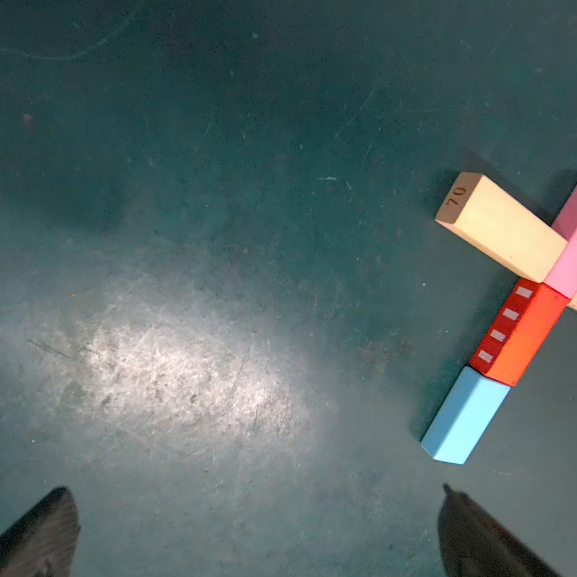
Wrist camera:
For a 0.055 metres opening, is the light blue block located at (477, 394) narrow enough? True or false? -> True
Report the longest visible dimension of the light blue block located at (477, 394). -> 0.055 metres
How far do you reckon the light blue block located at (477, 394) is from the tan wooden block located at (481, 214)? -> 0.100 metres
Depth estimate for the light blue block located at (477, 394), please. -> 0.219 metres
